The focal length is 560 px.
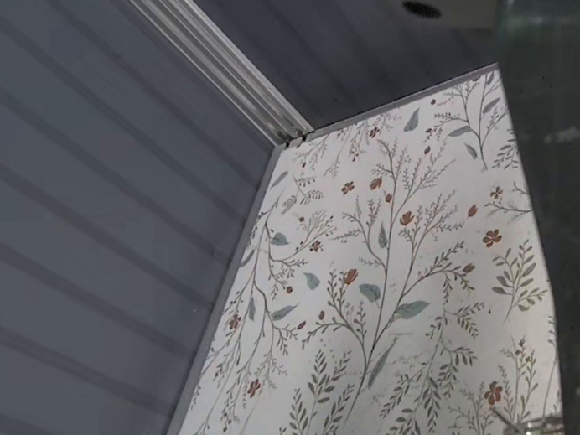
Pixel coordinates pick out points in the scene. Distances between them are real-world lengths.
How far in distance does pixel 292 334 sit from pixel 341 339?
6.4 centimetres

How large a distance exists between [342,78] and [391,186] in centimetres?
21.8

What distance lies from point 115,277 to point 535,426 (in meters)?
0.45

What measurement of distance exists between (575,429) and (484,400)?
1.039 feet

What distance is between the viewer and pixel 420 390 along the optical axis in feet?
1.39

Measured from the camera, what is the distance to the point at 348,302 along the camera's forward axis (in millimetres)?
533

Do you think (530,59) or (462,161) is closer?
(530,59)

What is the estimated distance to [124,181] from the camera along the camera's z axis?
0.67m

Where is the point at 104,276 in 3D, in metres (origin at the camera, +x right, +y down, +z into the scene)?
(-0.165, 0.053, 0.634)

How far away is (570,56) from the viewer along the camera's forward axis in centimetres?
7.4

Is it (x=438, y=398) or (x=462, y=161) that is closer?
(x=438, y=398)

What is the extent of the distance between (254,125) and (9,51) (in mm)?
284

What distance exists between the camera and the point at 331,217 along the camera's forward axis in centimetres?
62.4

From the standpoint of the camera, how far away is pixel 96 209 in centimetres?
64.4

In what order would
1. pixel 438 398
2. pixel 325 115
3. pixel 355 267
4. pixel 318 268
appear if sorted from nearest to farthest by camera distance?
pixel 438 398, pixel 355 267, pixel 318 268, pixel 325 115

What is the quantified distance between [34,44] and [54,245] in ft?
0.59

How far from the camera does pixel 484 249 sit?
17.72 inches

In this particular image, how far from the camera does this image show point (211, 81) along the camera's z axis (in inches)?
30.77

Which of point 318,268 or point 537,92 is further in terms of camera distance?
point 318,268

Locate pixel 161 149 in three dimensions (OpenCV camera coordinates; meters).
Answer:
(-0.130, -0.071, 0.710)

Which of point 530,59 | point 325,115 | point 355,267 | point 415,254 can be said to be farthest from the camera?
point 325,115

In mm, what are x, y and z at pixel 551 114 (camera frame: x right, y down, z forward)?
(39, -15, 79)

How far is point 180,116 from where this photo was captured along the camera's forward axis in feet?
2.42
